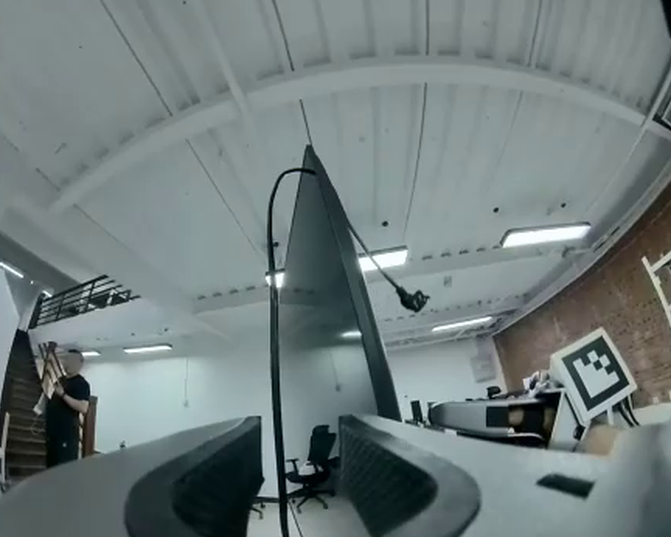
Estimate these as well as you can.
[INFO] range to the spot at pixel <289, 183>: 5.5 ft
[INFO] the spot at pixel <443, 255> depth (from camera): 9.1 ft
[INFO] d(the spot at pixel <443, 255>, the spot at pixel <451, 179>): 3.7 ft
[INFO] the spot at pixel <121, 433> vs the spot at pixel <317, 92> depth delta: 5.2 ft
